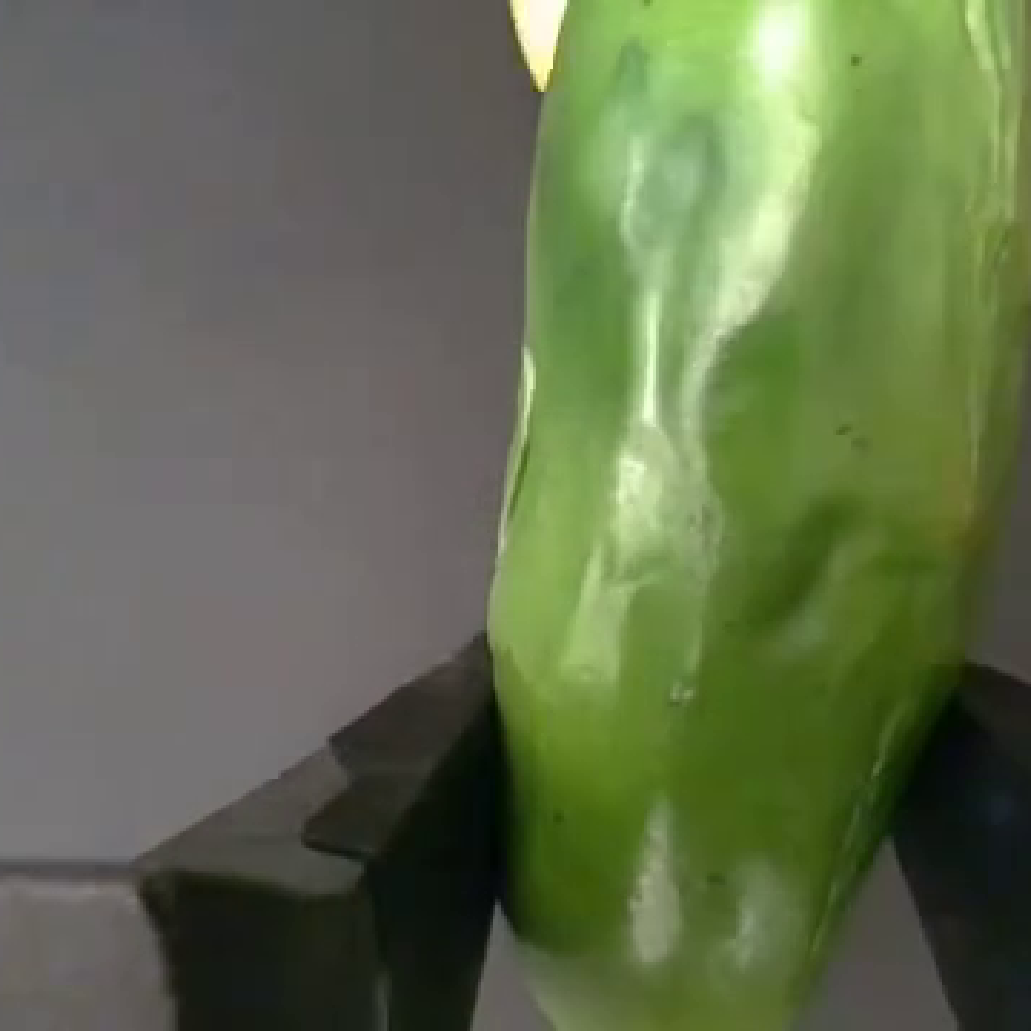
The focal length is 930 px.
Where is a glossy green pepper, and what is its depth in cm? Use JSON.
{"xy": [791, 199], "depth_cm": 6.4}
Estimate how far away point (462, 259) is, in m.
0.20
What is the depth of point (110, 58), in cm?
20.4
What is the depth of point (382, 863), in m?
0.06
